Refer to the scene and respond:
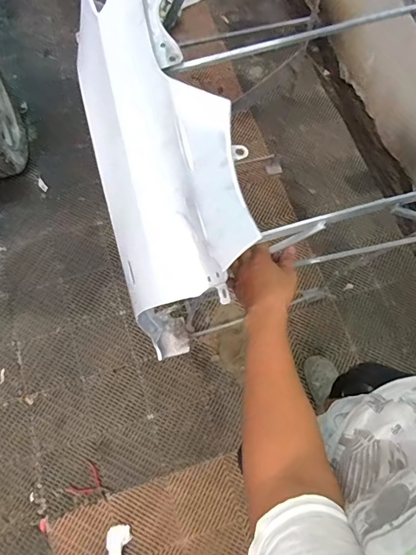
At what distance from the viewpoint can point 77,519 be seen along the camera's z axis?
1.25 meters

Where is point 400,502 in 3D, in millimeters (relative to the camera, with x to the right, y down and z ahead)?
(129, 151, 259)

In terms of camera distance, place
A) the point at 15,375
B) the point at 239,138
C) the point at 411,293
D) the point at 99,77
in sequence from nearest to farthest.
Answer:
the point at 99,77
the point at 15,375
the point at 411,293
the point at 239,138

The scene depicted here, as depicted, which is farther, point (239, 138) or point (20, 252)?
point (239, 138)

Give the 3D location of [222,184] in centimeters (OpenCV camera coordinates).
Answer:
(1.9, -12.0, 49.7)

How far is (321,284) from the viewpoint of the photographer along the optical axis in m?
1.51

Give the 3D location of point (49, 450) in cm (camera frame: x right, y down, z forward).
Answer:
(-53.8, 58.7, 131.1)

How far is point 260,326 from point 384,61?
5.292ft

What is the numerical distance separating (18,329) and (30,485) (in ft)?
1.76

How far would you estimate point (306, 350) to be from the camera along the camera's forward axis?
142.0 cm

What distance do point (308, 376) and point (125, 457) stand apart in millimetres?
696

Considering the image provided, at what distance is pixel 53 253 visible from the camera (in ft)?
5.01

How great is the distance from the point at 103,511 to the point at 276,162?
1.49 metres

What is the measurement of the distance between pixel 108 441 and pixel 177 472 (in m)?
0.26

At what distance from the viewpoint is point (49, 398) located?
4.496ft

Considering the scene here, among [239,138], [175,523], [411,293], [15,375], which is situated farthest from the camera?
[239,138]

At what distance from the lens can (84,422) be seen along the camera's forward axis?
1.35 m

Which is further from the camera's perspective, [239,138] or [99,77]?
[239,138]

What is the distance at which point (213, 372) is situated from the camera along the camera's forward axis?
1.43 meters

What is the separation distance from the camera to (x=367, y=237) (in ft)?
5.12

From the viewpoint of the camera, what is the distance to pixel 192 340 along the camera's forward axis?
1439 millimetres

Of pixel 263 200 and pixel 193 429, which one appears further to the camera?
pixel 263 200

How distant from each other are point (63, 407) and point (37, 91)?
4.697 ft
